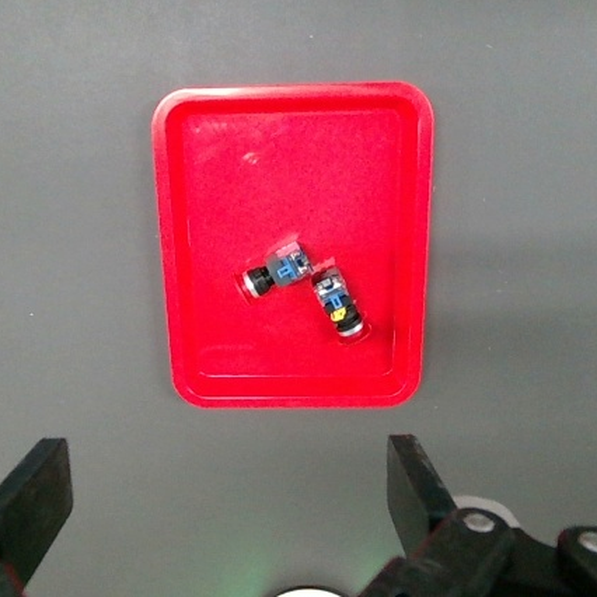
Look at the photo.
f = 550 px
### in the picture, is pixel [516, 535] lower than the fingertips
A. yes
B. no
A. yes

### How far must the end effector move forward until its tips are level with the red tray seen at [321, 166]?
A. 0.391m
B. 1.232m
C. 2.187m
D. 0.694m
A. 0.391m

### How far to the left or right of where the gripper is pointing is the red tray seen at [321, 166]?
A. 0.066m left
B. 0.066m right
B. 0.066m right

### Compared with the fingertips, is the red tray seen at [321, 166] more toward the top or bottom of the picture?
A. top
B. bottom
A. top

